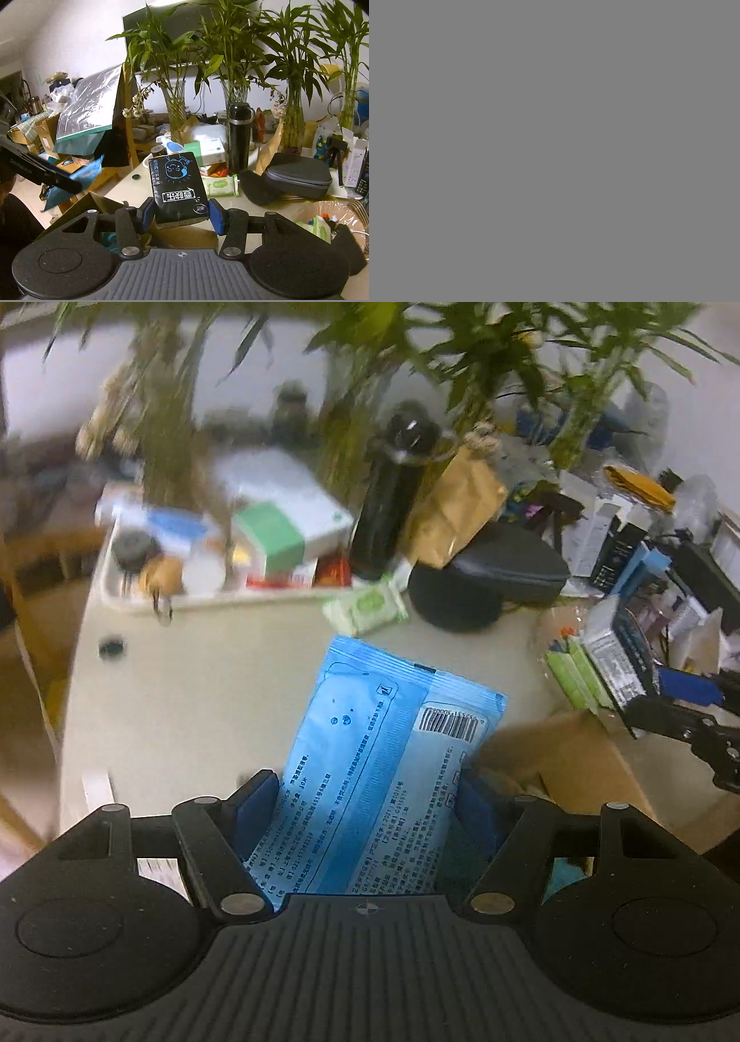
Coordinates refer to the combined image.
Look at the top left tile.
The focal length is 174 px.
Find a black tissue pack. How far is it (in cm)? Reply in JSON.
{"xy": [179, 187], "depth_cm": 13.3}
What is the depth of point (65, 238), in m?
0.054
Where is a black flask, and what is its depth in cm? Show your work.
Pixel: (238, 138)
Endpoints: (228, 138), (250, 138)
Size in pixels = 250 − 228 = 22 px
True size ≈ 6.5 cm
Depth = focal length × true size / size in pixels = 174 × 6.5 / 22 = 51.4 cm
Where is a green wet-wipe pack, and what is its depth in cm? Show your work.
Pixel: (220, 185)
Endpoints: (219, 177), (220, 197)
Size in pixels = √((220 − 219)² + (197 − 177)²) = 20 px
True size ≈ 5.6 cm
Depth = focal length × true size / size in pixels = 174 × 5.6 / 20 = 48.7 cm
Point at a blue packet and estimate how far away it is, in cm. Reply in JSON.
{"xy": [89, 174], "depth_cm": 22.4}
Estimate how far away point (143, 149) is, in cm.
111.0
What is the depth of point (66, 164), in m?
0.853
